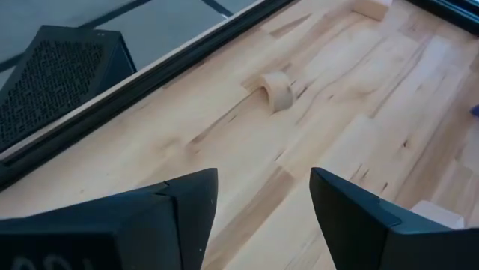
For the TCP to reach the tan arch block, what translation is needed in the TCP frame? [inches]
The tan arch block is 1.5 inches to the right, 0.1 inches up and 9.3 inches forward.

